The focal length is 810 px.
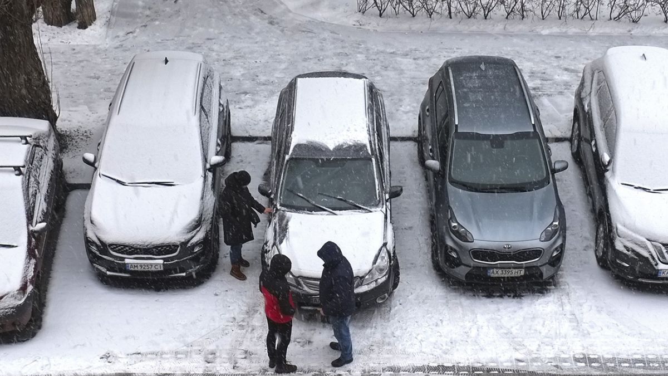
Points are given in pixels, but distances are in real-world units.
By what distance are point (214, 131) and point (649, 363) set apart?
6.53m

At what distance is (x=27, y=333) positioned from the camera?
9797 millimetres

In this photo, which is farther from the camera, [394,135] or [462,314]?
[394,135]

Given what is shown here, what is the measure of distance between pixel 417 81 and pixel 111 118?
5811 millimetres

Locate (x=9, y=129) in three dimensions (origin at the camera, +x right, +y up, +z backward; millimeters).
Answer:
(-4467, 805, -11219)

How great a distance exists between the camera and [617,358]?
961 centimetres

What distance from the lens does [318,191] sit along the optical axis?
1044 cm

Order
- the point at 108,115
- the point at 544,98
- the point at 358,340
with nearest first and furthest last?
1. the point at 358,340
2. the point at 108,115
3. the point at 544,98

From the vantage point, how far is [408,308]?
10312mm

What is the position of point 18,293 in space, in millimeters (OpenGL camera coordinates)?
(-3654, -1219, -9438)

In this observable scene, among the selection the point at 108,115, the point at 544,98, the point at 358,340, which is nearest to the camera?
the point at 358,340

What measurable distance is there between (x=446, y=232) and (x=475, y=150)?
4.31ft

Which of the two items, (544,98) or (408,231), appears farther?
(544,98)

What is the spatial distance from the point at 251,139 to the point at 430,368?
5.33m

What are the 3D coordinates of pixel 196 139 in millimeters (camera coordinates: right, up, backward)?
(-1881, 661, -11117)

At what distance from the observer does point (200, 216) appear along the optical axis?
10.4 meters

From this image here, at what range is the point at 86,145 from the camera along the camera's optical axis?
1304cm

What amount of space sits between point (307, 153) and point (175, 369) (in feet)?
10.6

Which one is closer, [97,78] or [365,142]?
[365,142]

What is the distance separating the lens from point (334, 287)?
342 inches

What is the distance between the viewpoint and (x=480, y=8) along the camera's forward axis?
55.0ft

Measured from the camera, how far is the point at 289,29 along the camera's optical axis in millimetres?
16422

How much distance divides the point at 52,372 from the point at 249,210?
3.00 m
